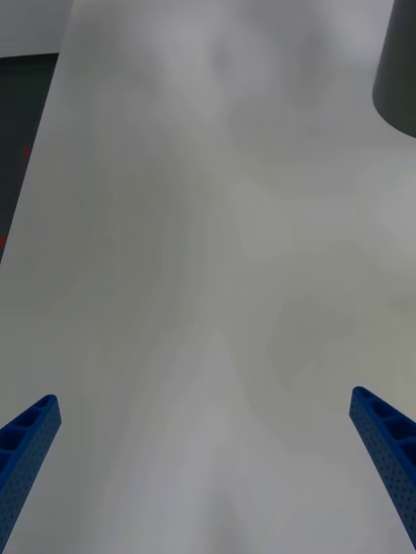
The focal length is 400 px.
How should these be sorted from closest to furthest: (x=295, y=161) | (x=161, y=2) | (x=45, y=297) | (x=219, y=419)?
(x=219, y=419)
(x=45, y=297)
(x=295, y=161)
(x=161, y=2)

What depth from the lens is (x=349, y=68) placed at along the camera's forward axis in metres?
0.532

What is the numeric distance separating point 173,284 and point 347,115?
314 millimetres

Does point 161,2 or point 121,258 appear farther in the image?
point 161,2

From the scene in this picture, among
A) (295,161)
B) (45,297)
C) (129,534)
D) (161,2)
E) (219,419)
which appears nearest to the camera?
(129,534)

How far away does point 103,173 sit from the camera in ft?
1.430

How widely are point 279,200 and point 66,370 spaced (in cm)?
26.8

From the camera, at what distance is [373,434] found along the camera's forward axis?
0.136 meters

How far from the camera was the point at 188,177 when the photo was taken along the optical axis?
1.435ft

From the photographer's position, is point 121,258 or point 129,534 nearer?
point 129,534

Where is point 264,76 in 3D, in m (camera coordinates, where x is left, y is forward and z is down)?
(-0.073, 0.522, -0.262)

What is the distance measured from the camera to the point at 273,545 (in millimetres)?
267

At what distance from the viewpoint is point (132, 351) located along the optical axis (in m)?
0.335

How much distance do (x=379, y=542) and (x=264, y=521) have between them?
82mm

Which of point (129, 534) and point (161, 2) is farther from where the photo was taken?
point (161, 2)

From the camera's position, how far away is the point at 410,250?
39.7cm

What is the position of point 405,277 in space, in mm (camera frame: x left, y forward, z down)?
(-190, 382, 0)

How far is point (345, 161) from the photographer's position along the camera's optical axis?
454mm

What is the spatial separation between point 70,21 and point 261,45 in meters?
0.278

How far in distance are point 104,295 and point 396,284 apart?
0.900 ft

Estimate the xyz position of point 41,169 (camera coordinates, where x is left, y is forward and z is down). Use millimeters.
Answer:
(183, 439, -119)

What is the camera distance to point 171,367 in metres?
0.329

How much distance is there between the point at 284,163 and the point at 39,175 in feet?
0.887
